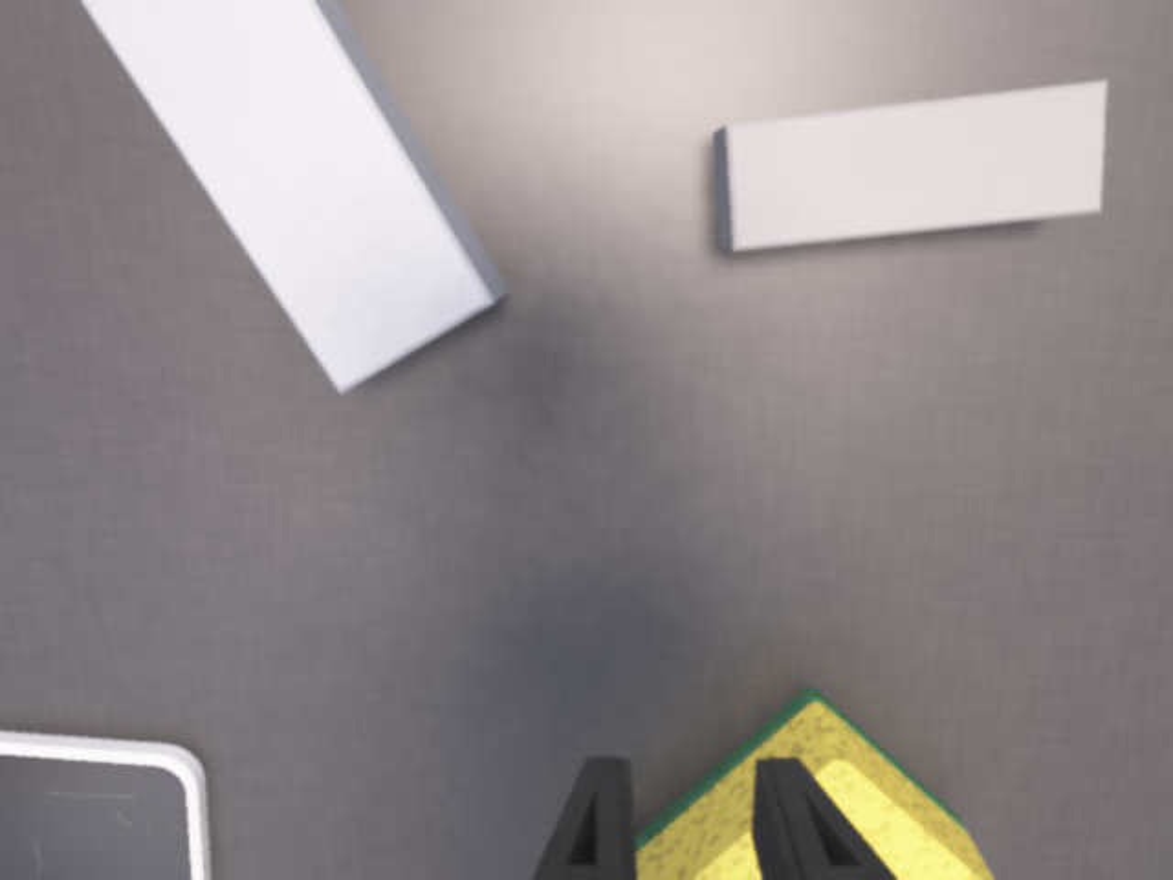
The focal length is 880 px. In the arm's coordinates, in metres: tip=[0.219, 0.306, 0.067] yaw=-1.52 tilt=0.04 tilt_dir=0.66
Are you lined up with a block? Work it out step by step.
Block: pixel (911, 167)
Spot straight below the gripper: (644, 440)
Offset right in the image ≈ 0.052 m
Offset up in the image ≈ 0.064 m
Image right, in the arm's axes = (cos(yaw), sin(yaw)) = (cos(-1.52), sin(-1.52)) = (0.051, -0.999)
Image up, in the arm's axes = (-sin(yaw), cos(yaw)) = (0.999, 0.051)
Move = offset right · image right + offset up · image up = 0.052 · (0.051, -0.999) + 0.064 · (0.999, 0.051) = (0.067, -0.049) m
New position = tip + move = (0.219, 0.306) + (0.067, -0.049) = (0.286, 0.257) m
Length of the move = √(0.067² + (-0.049)²) = 0.083 m
Lined up (within 0.02 m)? 0.083 ≥ 0.02, so no
